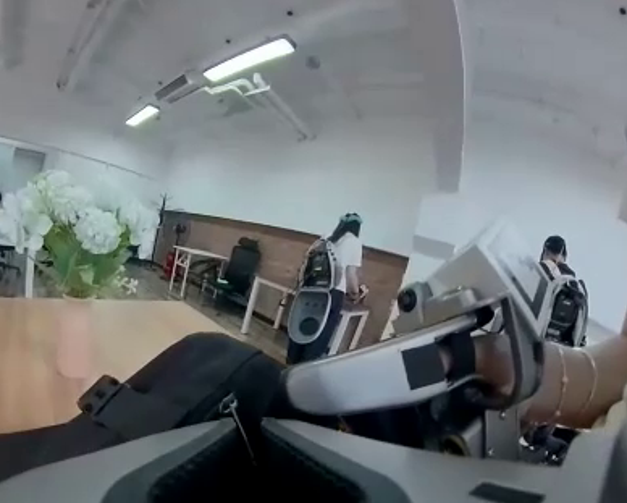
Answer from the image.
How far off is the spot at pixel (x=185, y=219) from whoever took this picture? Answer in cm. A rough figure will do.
~421 centimeters

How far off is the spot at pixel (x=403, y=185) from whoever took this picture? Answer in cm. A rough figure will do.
~286 centimeters

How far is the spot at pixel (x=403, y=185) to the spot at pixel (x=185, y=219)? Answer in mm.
~3646 millimeters

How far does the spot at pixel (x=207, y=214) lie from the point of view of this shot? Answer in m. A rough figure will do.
~3.99 meters

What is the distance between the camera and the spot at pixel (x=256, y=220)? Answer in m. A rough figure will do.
~3.57 meters

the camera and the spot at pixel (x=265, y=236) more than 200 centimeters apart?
Yes

